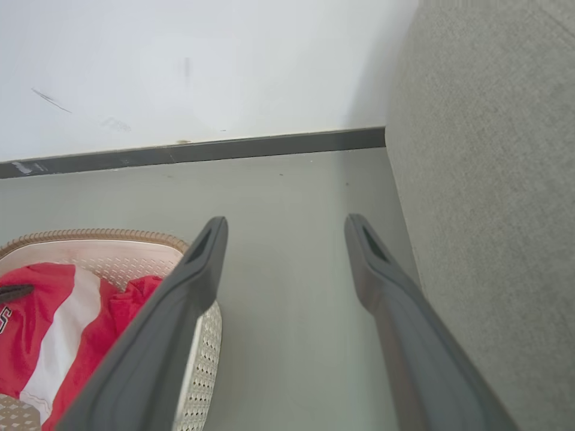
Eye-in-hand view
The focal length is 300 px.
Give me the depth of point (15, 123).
It's 19.7 in away.
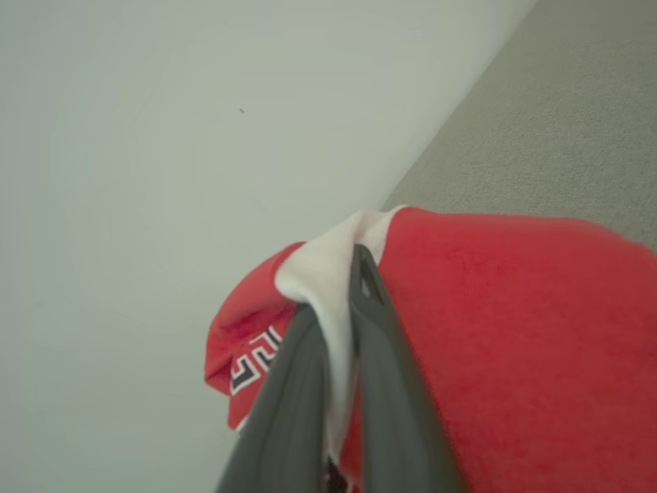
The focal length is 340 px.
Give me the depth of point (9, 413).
It's 15.0 in away.
